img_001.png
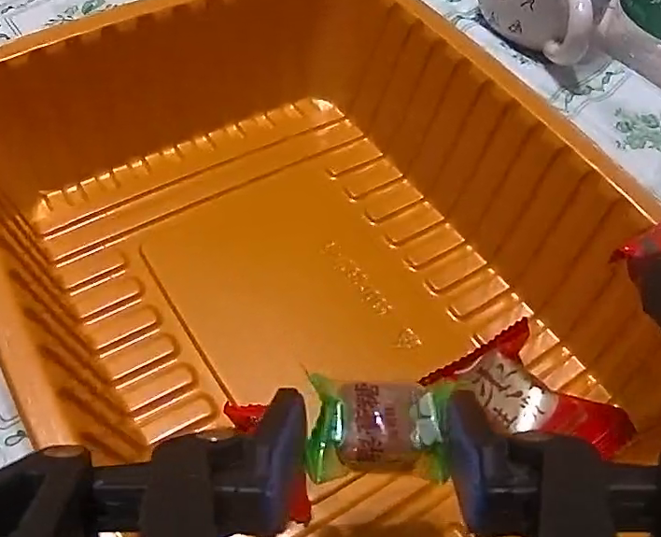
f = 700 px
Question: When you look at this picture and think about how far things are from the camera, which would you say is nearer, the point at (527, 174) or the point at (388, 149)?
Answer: point at (527, 174)

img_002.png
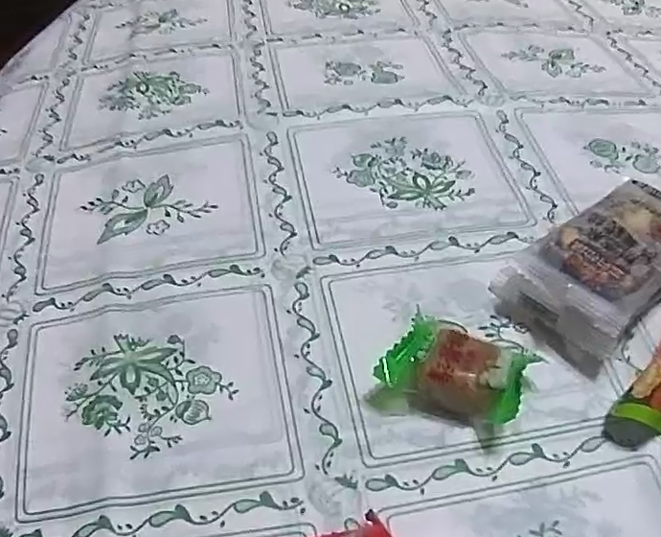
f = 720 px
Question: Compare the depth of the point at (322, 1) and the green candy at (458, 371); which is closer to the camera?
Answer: green candy at (458, 371)

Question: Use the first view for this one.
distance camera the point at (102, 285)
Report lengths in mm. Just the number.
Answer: 264

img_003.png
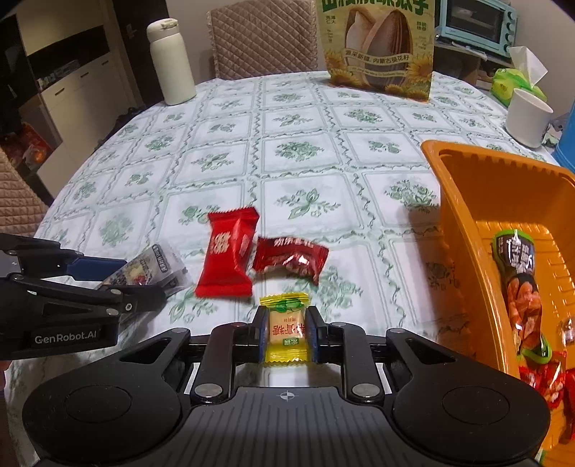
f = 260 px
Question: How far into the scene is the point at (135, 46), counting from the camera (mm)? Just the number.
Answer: 1919

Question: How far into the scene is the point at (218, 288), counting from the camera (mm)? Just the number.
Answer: 182

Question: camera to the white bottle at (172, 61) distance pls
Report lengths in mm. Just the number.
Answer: 380

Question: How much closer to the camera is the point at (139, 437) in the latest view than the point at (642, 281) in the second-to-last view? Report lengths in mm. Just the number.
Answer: 175

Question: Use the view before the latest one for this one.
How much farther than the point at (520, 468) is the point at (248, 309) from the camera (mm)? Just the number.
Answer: 46

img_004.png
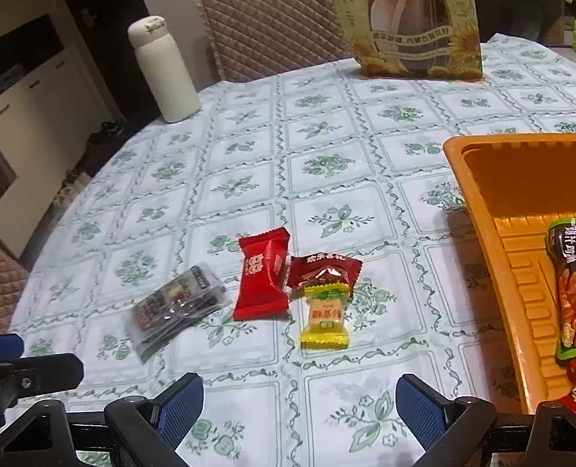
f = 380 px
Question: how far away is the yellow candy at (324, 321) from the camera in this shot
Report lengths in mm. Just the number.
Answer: 246

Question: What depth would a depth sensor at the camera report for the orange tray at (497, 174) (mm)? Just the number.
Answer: 265

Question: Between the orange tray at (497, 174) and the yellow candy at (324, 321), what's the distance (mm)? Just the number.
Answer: 174

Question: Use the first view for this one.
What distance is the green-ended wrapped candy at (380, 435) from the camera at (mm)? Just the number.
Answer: 148

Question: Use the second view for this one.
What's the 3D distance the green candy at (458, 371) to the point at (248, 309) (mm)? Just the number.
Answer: 75

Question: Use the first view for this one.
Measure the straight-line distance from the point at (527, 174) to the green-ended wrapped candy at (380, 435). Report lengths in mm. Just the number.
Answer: 151

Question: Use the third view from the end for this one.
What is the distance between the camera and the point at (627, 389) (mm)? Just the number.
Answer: 207

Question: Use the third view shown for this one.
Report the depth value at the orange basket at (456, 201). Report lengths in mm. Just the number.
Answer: 136

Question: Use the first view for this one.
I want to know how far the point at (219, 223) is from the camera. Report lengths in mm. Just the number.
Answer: 289

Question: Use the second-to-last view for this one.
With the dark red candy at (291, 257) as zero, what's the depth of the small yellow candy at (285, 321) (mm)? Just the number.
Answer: -46

